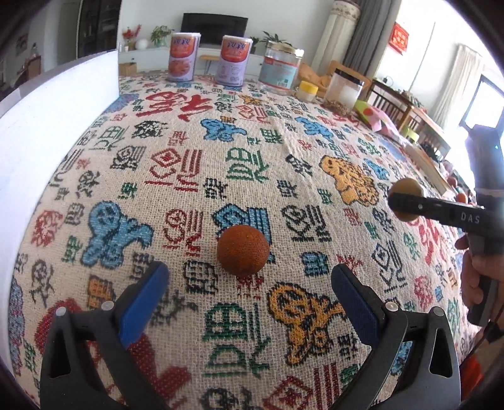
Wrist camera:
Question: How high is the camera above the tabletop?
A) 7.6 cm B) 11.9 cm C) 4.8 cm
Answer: B

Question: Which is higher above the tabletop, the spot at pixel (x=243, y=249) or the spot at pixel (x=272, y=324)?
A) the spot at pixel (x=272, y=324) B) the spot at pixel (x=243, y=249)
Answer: B

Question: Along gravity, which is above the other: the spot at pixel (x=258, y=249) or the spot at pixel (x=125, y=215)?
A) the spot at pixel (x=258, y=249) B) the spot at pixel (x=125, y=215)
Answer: A

